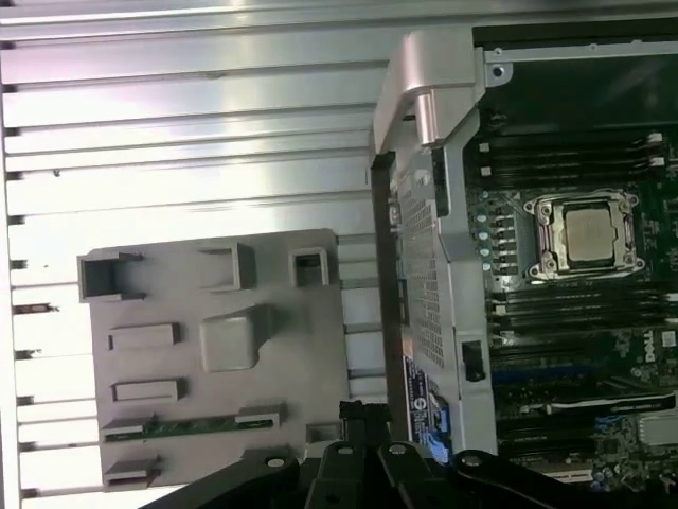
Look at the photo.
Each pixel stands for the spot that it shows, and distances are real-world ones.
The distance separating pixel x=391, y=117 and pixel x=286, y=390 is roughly 23.8 centimeters.
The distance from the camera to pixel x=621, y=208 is 35.8 centimeters.
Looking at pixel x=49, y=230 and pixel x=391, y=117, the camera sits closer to pixel x=391, y=117.
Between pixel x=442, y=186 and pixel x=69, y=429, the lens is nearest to pixel x=442, y=186.
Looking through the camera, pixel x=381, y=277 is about 36.0 centimeters away.
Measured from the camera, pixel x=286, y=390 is 36.1 centimeters away.
